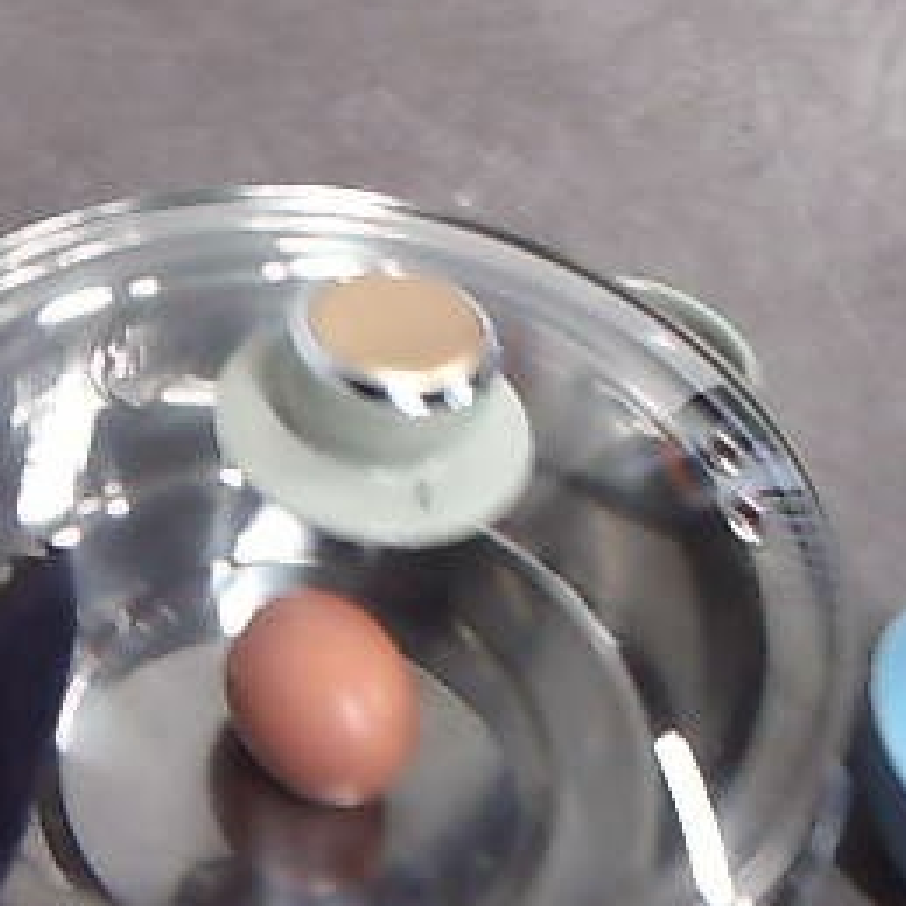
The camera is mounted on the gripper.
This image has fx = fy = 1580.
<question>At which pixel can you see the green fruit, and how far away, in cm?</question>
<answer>No green fruit visible.</answer>
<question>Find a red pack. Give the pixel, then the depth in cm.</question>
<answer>Not in this picture.</answer>
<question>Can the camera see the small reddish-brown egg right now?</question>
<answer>Yes.</answer>
